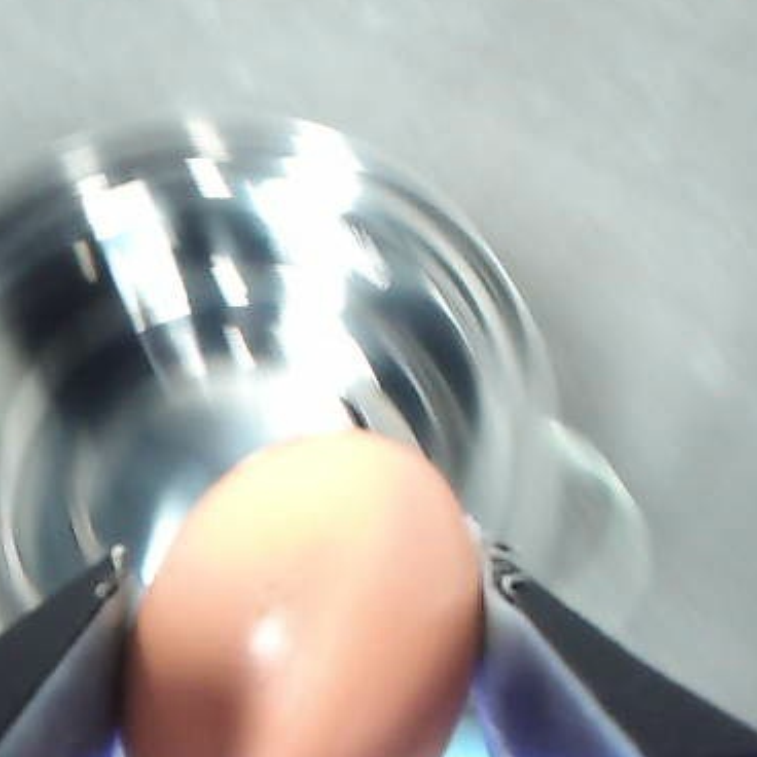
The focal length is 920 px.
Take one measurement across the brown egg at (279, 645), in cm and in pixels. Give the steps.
Physical span ≈ 4.1 cm
Opposite edges: (141, 608), (466, 697)
Span in the image = √((466 − 141)² + (697 − 608)²) = 337 px
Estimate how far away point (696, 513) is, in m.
0.434
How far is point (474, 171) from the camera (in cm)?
51.0
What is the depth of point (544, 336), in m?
0.471
